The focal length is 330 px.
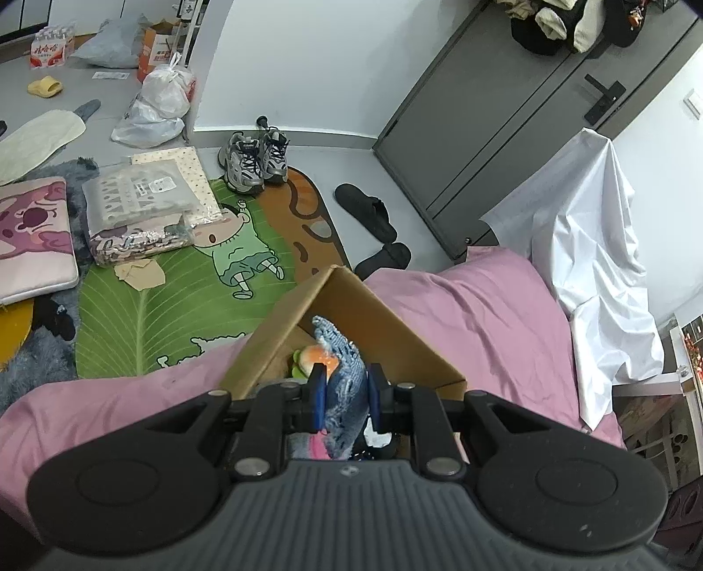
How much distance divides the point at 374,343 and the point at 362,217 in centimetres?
91.3

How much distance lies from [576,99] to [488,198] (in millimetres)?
537

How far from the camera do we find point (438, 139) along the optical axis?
1234mm

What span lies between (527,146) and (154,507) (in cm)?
128.0

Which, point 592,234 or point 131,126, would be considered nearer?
point 592,234

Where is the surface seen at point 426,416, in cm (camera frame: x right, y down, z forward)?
(2.1, 3.3, 8.3)

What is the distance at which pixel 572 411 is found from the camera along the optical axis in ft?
1.478

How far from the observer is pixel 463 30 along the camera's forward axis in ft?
3.128

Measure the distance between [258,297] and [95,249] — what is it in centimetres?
43.2

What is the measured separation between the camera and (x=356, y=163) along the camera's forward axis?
1.371 meters

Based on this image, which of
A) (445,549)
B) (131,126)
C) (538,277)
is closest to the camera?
(445,549)

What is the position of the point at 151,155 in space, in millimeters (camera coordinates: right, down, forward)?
(-625, -439, 835)

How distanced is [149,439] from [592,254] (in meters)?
0.886

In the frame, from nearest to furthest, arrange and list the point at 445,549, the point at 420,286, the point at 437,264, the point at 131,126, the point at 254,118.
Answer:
the point at 445,549, the point at 420,286, the point at 131,126, the point at 254,118, the point at 437,264

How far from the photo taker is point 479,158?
1.125 metres

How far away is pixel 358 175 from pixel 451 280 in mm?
994

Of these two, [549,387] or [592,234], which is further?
[592,234]

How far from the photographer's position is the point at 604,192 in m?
0.586

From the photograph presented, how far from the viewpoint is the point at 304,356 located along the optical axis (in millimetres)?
251

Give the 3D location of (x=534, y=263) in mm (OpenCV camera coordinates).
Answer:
(425, -70, 662)

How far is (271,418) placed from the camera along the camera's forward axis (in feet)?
0.260

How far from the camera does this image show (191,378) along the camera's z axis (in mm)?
248
